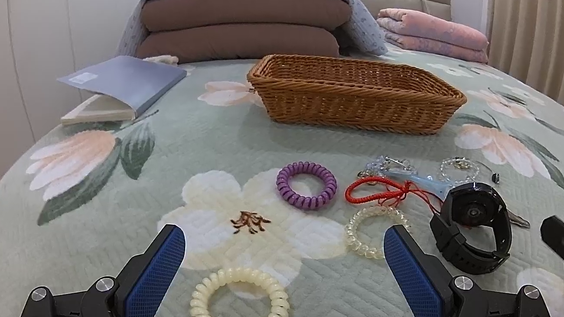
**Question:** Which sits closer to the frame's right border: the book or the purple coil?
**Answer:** the purple coil

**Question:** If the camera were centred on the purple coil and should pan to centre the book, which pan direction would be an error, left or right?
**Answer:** right

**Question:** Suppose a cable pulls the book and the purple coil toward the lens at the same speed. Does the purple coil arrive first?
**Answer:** yes

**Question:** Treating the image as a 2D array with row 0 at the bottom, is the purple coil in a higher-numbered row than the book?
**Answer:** no

